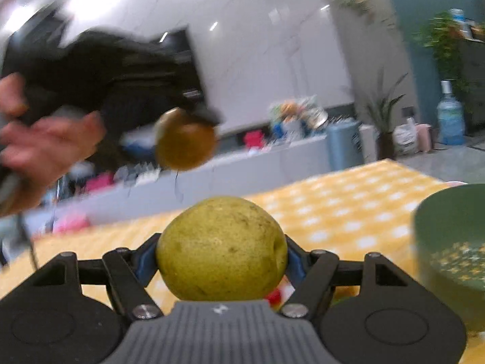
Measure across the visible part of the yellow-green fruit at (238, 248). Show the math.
Physical size ≈ 5.8 cm
Edges: (156, 248), (286, 248)
Size in the image = 286 − 156 = 130 px
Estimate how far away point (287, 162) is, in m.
1.754
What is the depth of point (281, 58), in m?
1.825
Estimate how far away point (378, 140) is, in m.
1.746
